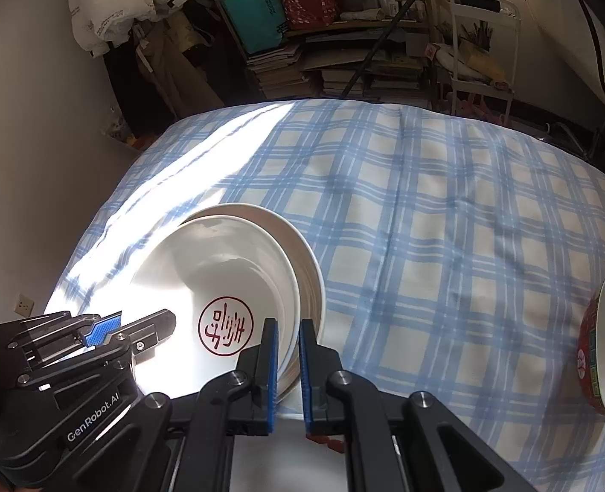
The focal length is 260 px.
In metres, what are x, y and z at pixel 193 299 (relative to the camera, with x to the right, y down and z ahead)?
(-0.075, 0.037, 0.168)

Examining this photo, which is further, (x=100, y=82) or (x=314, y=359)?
(x=100, y=82)

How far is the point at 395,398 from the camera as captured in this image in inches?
2.85

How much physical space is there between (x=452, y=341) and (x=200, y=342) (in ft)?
0.560

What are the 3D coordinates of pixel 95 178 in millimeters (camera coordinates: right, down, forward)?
(-914, -320, 878)

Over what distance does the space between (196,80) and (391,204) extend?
0.978 m

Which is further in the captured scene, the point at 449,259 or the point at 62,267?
the point at 62,267

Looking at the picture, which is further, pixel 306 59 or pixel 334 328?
pixel 306 59

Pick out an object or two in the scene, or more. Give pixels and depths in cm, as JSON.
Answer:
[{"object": "checked cloth", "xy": [437, 215], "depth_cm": 20.0}]

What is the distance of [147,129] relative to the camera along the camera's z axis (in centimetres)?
87.8

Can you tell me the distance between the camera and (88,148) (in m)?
0.799

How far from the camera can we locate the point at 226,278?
0.166 meters

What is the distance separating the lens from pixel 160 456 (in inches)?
1.79

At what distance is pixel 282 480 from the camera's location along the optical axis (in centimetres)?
12.7

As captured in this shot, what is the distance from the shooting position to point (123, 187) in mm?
400

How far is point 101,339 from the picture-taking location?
11.5 cm

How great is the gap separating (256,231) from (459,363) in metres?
0.155

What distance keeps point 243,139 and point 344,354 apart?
0.296 m
